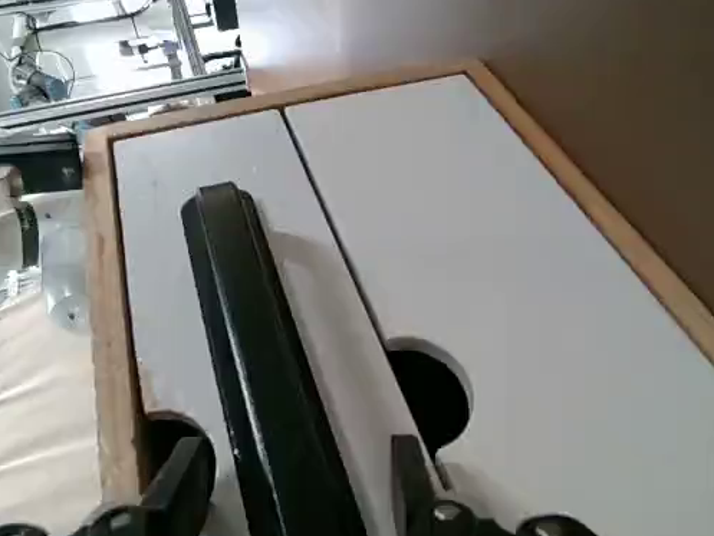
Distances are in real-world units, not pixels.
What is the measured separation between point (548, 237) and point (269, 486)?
14.1cm

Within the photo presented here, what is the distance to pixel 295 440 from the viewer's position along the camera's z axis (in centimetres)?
15.0

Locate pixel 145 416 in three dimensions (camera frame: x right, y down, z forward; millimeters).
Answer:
(-67, 47, 173)

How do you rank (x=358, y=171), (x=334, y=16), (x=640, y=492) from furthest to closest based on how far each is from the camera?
(x=334, y=16) → (x=358, y=171) → (x=640, y=492)

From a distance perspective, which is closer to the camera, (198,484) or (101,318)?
(198,484)

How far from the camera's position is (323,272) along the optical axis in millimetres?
204

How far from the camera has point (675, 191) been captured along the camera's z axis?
0.20 meters

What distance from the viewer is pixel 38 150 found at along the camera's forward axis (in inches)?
9.39

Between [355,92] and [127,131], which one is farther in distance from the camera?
[355,92]

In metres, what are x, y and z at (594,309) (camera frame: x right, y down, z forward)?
(0.083, 0.015, 0.197)

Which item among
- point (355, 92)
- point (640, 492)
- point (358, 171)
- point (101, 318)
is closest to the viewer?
point (640, 492)

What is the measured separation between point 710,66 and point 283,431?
0.17m

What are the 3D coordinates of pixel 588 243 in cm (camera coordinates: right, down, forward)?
(8.9, -0.9, 21.7)

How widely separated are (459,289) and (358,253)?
4.0 cm

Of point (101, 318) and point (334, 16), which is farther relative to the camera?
point (334, 16)

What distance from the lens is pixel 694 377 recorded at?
0.18m

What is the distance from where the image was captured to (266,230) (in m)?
0.22

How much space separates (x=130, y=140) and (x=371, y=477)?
19.0 cm

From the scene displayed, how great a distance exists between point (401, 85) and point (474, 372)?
0.17 metres

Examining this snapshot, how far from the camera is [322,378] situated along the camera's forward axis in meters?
0.17

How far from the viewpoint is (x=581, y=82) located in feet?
0.76

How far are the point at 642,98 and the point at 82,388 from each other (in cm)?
157.3

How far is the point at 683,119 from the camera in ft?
0.62
